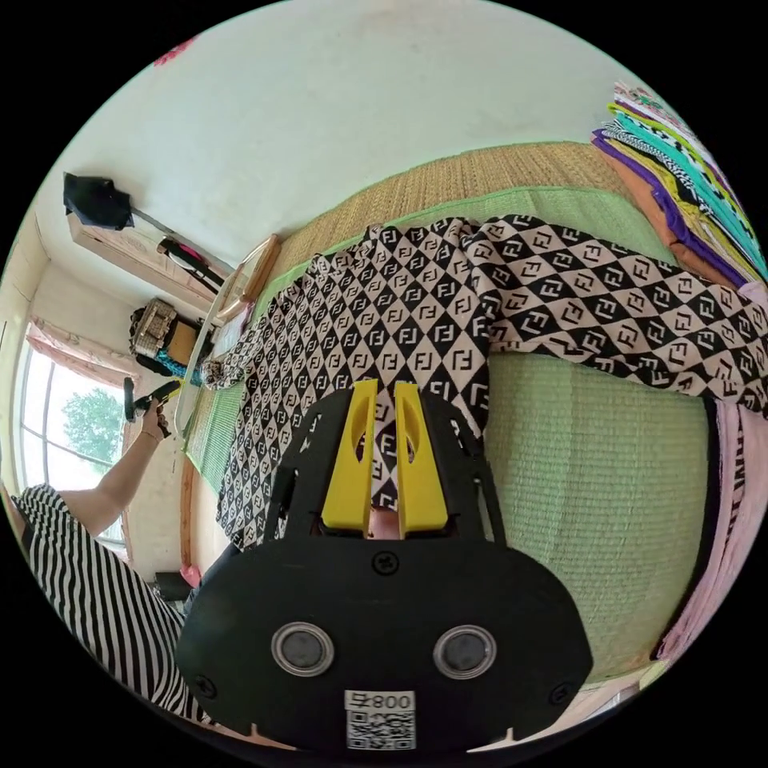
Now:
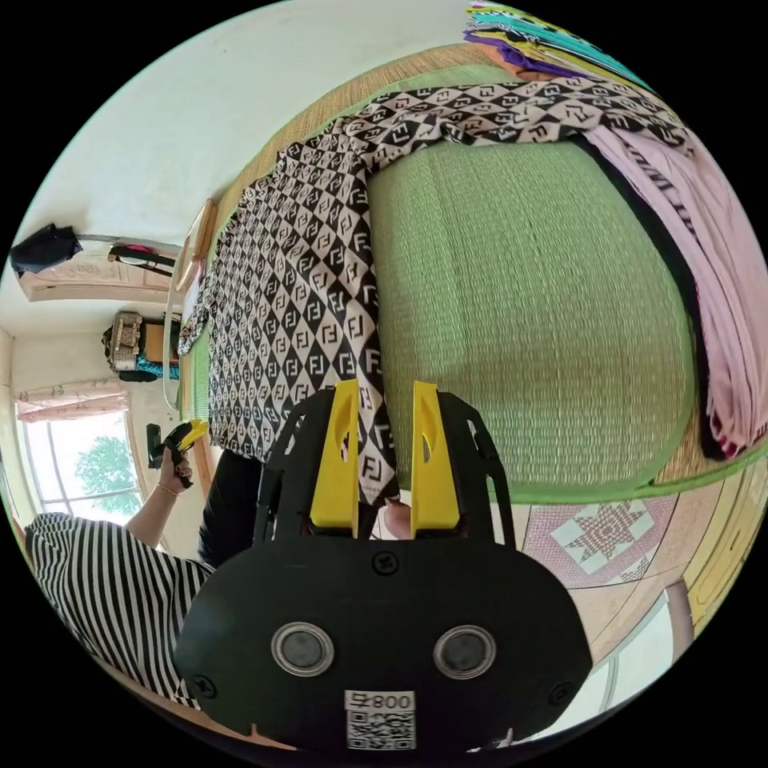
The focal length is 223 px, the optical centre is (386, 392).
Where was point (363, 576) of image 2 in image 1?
on the gripper
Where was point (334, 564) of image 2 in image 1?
on the gripper
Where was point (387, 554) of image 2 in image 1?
on the gripper
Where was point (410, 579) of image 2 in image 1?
on the gripper
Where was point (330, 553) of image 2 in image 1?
on the gripper
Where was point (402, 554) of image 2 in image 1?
on the gripper
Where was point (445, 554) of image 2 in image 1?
on the gripper
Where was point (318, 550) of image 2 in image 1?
on the gripper
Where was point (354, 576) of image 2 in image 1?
on the gripper
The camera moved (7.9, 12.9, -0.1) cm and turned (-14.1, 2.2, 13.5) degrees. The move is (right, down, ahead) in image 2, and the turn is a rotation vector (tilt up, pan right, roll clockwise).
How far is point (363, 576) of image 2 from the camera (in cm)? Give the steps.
Match in image 1: it moves with the camera, so can't triangulate
Estimated depth ≈ 4.2 cm
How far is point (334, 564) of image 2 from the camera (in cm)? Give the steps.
Match in image 1: it moves with the camera, so can't triangulate
Estimated depth ≈ 4.4 cm
